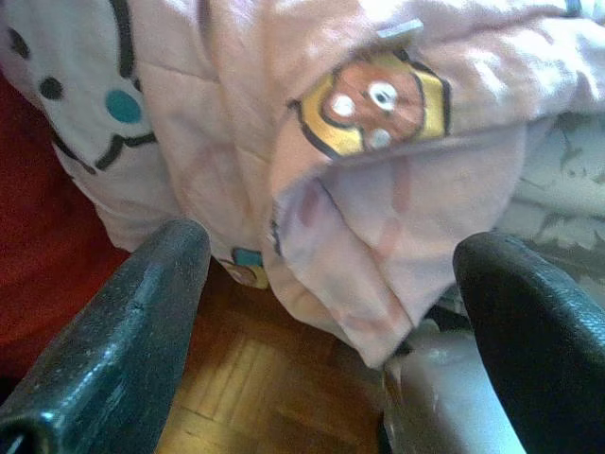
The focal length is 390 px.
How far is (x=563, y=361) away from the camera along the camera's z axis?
0.207 feet

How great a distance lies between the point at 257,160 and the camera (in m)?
0.229

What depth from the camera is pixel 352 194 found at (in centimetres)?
20.8

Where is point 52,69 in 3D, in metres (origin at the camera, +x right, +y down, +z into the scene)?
(-0.180, -0.113, 0.275)

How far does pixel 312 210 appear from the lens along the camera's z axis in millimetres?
215

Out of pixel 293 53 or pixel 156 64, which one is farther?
pixel 156 64

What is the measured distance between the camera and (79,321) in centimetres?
6.0

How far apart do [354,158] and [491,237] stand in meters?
0.098

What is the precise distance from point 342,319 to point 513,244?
0.172m

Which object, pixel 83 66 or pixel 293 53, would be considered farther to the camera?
pixel 83 66

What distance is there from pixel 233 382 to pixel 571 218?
476 mm

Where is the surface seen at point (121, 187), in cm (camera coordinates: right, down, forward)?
(-16.1, -3.4, 34.0)

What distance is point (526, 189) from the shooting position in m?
0.240

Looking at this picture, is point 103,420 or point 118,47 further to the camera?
point 118,47

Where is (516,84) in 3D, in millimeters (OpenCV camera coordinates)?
(99, -65, 176)

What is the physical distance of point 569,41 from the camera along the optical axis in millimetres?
177

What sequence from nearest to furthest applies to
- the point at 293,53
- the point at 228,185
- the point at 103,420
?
the point at 103,420
the point at 293,53
the point at 228,185

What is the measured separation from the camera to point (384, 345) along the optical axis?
259 mm

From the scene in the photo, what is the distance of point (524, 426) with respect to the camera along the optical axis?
2.88 inches

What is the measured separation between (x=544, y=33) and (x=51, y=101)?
12.81 inches

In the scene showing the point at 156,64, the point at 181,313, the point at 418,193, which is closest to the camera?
the point at 181,313

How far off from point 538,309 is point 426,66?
0.137m

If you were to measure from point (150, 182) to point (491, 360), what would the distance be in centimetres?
31.0
